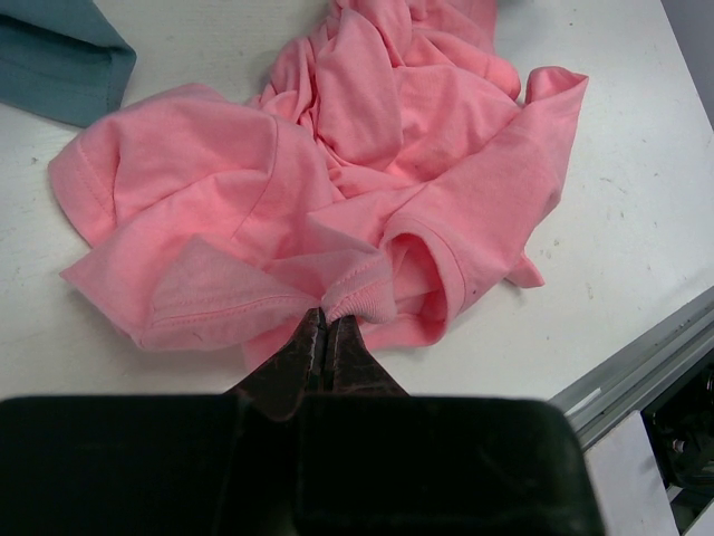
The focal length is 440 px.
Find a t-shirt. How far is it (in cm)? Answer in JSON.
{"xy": [368, 190], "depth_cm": 26.0}
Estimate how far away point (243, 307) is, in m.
0.17
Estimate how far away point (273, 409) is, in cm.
6.9
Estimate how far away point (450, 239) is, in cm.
24.2
